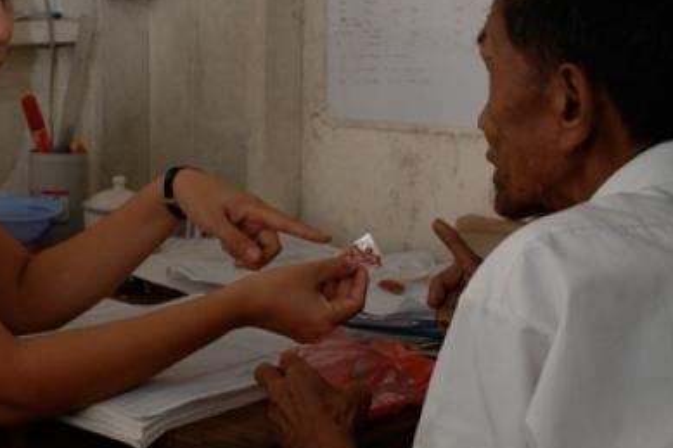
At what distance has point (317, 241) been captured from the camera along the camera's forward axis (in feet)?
5.74

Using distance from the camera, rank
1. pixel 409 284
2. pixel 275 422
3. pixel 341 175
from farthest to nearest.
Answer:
1. pixel 341 175
2. pixel 409 284
3. pixel 275 422

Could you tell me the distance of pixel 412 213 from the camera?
2371 millimetres

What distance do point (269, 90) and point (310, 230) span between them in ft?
2.42

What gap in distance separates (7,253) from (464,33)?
81cm

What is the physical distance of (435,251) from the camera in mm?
2342

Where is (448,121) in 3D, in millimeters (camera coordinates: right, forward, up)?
(180, 2298, 164)

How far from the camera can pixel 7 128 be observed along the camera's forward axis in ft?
8.34

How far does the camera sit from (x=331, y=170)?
247 centimetres

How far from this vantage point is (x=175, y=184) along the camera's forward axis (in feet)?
6.14

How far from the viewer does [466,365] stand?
3.48 feet

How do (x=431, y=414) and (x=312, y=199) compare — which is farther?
(x=312, y=199)

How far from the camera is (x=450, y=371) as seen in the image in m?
1.08

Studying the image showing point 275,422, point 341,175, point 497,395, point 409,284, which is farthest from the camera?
point 341,175

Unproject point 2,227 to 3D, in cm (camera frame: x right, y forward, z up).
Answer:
(-50, 207, 0)

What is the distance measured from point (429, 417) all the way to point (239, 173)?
1526 mm

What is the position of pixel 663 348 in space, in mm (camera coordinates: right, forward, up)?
(231, 1024, -89)

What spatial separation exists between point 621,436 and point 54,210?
1405mm

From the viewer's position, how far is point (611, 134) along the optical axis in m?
1.17

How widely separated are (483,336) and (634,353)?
0.35 feet

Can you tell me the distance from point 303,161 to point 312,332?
93 cm

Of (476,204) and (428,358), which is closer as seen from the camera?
(428,358)

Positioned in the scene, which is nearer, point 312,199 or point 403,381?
point 403,381
